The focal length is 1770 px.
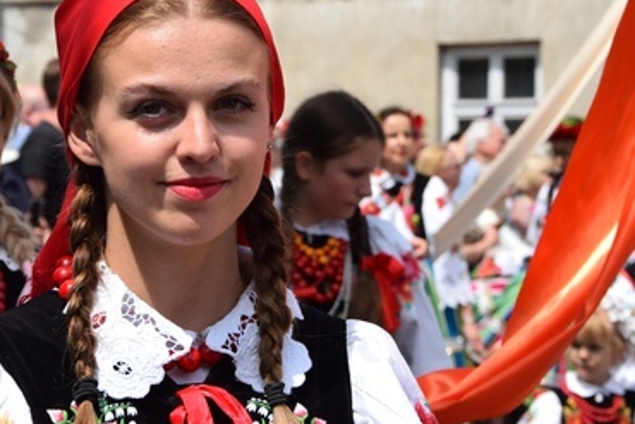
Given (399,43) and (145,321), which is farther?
(399,43)

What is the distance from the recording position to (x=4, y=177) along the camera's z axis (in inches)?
319

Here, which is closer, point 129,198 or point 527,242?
point 129,198

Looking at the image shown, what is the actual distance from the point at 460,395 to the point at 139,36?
1.38 m

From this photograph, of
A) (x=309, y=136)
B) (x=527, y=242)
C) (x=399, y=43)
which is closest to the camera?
(x=309, y=136)

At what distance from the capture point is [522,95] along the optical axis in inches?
638

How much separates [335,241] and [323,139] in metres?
0.31

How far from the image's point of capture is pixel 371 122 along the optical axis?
17.7 ft

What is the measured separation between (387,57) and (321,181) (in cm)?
1091

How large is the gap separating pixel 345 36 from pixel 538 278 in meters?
12.8

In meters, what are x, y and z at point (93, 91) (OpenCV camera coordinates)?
(-0.31, -0.17, 2.42)

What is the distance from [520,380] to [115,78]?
138cm

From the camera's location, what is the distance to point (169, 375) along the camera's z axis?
2438mm

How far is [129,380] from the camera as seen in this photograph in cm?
241

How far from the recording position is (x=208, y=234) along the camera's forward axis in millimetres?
2365

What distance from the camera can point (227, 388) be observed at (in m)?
2.45

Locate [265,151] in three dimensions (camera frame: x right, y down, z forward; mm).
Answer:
(-72, -83, 2453)

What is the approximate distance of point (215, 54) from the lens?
2355 millimetres

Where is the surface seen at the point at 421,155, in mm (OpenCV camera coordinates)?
(664, -363, 11448)

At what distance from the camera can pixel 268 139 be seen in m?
2.49

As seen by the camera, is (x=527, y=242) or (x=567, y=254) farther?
(x=527, y=242)

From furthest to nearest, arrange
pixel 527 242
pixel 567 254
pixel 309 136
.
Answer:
pixel 527 242, pixel 309 136, pixel 567 254

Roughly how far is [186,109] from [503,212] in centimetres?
929
